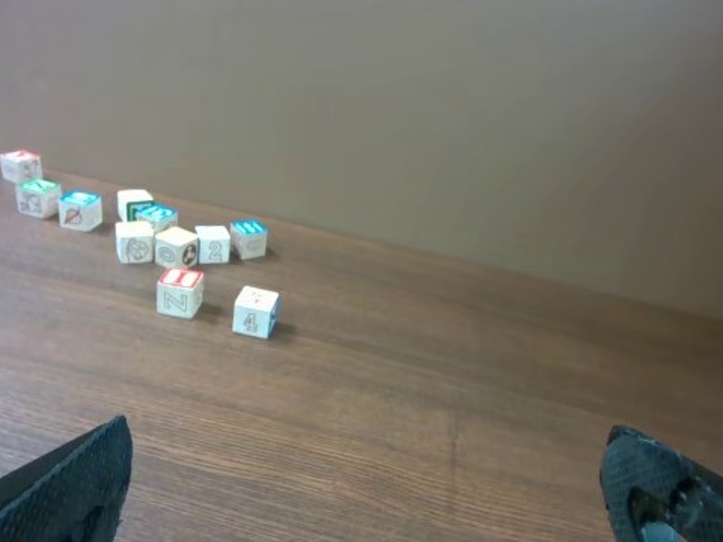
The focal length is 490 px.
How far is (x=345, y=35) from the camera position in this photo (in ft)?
1.74

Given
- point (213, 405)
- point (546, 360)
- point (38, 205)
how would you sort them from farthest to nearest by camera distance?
point (38, 205) > point (546, 360) > point (213, 405)

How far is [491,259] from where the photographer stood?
0.63 meters

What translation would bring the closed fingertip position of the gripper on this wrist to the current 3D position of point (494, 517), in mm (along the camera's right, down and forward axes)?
(81, 116, 202)

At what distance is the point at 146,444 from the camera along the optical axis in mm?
295

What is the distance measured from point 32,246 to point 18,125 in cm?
25.2

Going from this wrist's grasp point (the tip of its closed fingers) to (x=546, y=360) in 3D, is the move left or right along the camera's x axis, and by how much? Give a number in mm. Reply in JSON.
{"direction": "right", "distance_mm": 175}

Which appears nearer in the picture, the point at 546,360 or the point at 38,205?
the point at 546,360

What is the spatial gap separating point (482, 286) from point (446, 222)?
0.315ft

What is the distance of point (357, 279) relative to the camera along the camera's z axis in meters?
0.53

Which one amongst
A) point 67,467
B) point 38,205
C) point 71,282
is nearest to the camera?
point 67,467

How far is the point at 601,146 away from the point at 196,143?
0.48 m

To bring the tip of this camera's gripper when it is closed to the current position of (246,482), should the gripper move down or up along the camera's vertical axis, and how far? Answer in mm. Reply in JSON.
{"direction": "down", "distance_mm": 89}

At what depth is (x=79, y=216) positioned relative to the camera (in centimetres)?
50.4

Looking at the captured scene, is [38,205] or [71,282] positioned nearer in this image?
[71,282]

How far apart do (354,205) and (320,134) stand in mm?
96

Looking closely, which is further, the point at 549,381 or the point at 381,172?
the point at 381,172

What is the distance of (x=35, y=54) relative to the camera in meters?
0.57

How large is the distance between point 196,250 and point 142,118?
0.739 feet

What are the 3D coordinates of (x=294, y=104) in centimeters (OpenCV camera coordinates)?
(-7.8, -19.4, 57.0)

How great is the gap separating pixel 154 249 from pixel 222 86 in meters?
0.22

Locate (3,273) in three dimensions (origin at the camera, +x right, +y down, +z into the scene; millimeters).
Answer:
(-306, 2, 418)

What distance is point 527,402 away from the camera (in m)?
0.40

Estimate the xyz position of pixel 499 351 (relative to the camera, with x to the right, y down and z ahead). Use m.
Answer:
(0.130, 0.076, 0.459)

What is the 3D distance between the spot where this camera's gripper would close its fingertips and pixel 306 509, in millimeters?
211

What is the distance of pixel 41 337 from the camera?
0.36 m

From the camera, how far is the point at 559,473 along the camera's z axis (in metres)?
0.34
